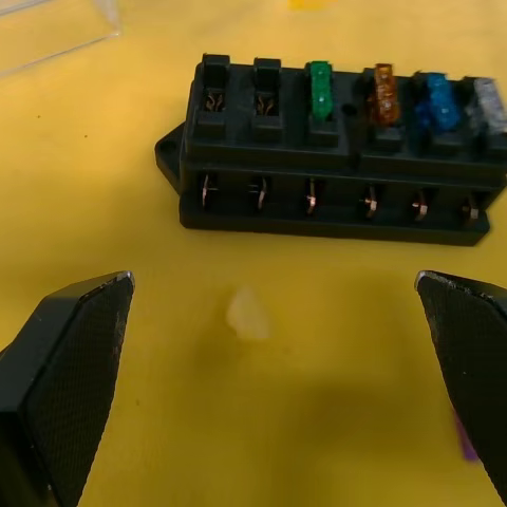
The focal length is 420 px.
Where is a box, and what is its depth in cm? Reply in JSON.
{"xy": [337, 148], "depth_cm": 11.0}
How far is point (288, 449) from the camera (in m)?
0.096
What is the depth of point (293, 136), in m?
0.112
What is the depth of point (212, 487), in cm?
9.2
